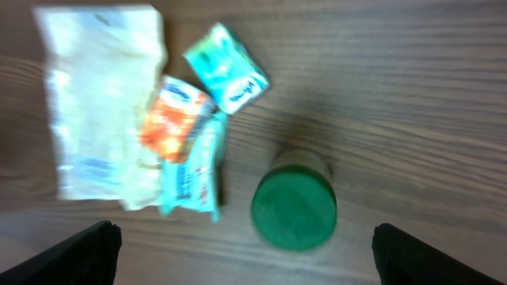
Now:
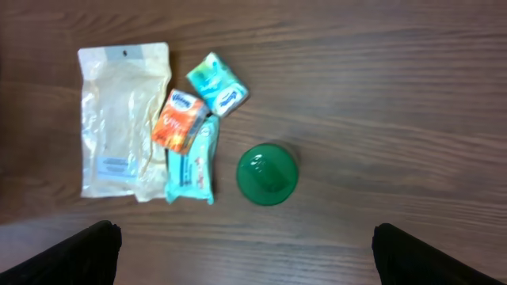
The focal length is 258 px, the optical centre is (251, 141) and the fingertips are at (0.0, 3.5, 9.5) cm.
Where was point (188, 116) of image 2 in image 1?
[187, 116]
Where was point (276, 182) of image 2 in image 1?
[306, 221]
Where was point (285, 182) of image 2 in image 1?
[321, 226]
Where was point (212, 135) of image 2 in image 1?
[219, 138]
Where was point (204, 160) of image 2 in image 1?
[208, 169]
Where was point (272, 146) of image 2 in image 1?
[302, 173]
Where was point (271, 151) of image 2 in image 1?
[303, 182]
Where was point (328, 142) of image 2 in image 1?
[372, 155]
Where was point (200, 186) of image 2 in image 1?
[203, 201]
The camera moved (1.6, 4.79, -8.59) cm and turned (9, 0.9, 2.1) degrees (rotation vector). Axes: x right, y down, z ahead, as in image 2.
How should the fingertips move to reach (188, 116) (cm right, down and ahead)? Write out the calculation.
In image 1: (187, 116)
Lens distortion: small
Without the rotation = (187, 116) rotated by (-9, -0.9, -2.1) degrees = (183, 159)
Parallax in y = 159 − 116 = 43 px
Pixels from centre = 159 − 141 = 18 px
Depth = (focal length × move down − pixels from centre × move ahead) ÷ parallax = (258 × 4.79 − 18 × (-8.59)) ÷ 43 = (1235.82 − (-154.62)) ÷ 43 = 1390.44 ÷ 43 = 32.3 cm
Right of the camera = (x − centre x) × depth ÷ focal length = (188 − 251) × 32.3 ÷ 258 = -7.9 cm
Down from the camera = (y − centre y) × depth ÷ focal length = (116 − 141) × 32.3 ÷ 258 = -3.1 cm
Offset = (right, down, depth) − fingertips = (-7.9, -3.1, 32.3) − (0.0, 3.5, 9.5) = (-7.9, -6.6, 22.8) cm
Between the fingers? no
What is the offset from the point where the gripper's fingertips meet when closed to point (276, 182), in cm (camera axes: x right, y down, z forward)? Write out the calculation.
In image 1: (306, 221)
Lens distortion: small
Without the rotation = (306, 221) rotated by (-9, -0.9, -2.1) degrees = (309, 266)
Parallax in y = 266 − 182 = 84 px
Pixels from centre = 266 − 141 = 125 px
Depth = (focal length × move down − pixels from centre × move ahead) ÷ parallax = (258 × 4.79 − 125 × (-8.59)) ÷ 84 = (1235.82 − (-1073.75)) ÷ 84 = 2309.57 ÷ 84 = 27.5 cm
Right of the camera = (x − centre x) × depth ÷ focal length = (276 − 251) × 27.5 ÷ 258 = 2.7 cm
Down from the camera = (y − centre y) × depth ÷ focal length = (182 − 141) × 27.5 ÷ 258 = 4.4 cm
Offset = (right, down, depth) − fingertips = (2.7, 4.4, 27.5) − (0.0, 3.5, 9.5) = (2.7, 0.9, 18.0) cm
Between the fingers? no
